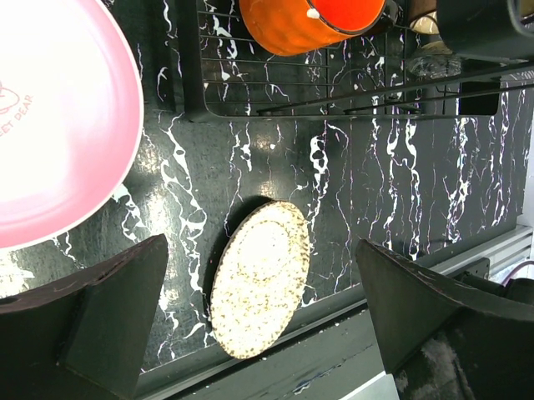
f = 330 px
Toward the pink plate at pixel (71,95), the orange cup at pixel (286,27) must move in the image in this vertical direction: down.
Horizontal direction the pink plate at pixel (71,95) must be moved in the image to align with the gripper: right.
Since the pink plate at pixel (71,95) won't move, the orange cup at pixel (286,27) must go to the left in the image to meet it.
